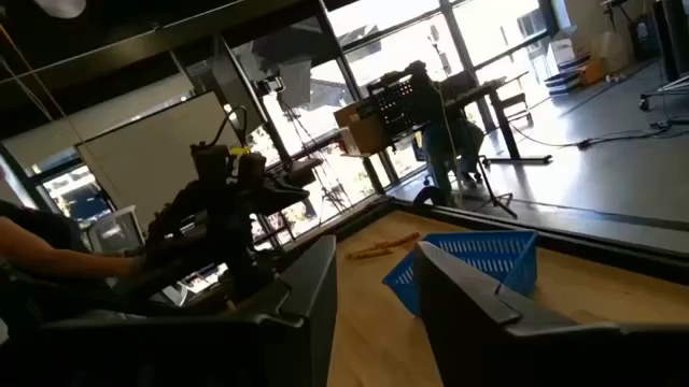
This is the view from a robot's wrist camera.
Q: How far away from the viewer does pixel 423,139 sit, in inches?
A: I'd estimate 114.9 in.
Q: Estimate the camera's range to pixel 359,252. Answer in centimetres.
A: Around 67.9 cm.
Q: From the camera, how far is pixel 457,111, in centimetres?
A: That's 277.8 cm.
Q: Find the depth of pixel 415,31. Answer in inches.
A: 153.7 in, roughly.
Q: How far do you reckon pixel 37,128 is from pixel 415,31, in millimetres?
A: It's about 3645 mm.
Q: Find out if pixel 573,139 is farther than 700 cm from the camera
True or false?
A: false
